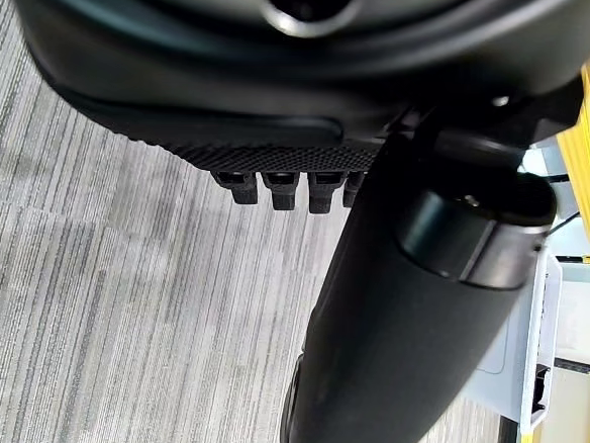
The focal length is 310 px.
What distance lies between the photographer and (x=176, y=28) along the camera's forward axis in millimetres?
48

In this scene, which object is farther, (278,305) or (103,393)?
(278,305)

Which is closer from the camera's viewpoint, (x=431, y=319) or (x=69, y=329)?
(x=431, y=319)

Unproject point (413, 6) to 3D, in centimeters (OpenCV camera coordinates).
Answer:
(1.6, -2.9, 4.2)

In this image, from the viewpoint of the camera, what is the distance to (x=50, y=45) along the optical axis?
5.1 centimetres

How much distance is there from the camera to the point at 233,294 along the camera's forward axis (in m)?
0.743

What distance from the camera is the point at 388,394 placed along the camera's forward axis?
0.077 meters

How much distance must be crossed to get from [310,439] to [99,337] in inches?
23.91

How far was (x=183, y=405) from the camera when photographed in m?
0.666

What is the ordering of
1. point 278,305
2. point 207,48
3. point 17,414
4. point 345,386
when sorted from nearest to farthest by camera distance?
point 207,48
point 345,386
point 17,414
point 278,305

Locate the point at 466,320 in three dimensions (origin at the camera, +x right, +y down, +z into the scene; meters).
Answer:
(0.038, 0.022, 0.065)

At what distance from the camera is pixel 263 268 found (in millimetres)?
799

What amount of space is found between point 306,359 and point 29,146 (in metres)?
0.605

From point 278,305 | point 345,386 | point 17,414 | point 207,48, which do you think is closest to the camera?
point 207,48

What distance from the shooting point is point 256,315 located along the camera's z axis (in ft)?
2.582

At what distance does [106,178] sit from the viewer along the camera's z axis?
564 millimetres

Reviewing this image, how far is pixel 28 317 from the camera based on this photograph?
0.498 m

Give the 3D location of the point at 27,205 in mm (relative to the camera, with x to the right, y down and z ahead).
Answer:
(-420, -24, 498)

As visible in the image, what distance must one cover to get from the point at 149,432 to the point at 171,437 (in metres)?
0.057

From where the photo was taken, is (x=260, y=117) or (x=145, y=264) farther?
(x=145, y=264)

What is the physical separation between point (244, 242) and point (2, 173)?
0.444 meters

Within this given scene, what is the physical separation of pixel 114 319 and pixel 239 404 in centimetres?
38.8

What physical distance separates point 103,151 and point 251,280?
416 millimetres
